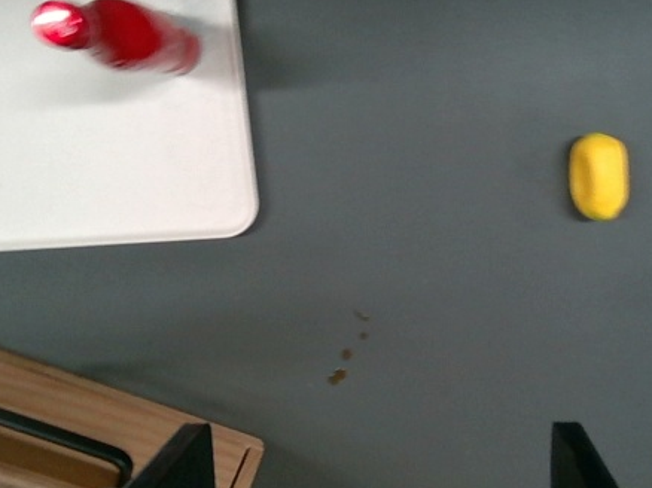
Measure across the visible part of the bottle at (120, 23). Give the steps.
Real span ≈ 4.8 cm
Opposite edges: (105, 65), (129, 1)
Span in pixels = √((129 - 105)² + (65 - 1)²) = 68 px
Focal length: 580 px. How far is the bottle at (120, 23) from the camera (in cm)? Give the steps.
Distance from the camera = focal length × real span / span in pixels = 580 × 4.8 / 68 = 40.9 cm
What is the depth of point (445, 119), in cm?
54.0
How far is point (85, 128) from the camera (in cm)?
52.6
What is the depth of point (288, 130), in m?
0.54
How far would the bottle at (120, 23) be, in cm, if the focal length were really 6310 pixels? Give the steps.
Distance from the camera = focal length × real span / span in pixels = 6310 × 4.8 / 68 = 445.4 cm
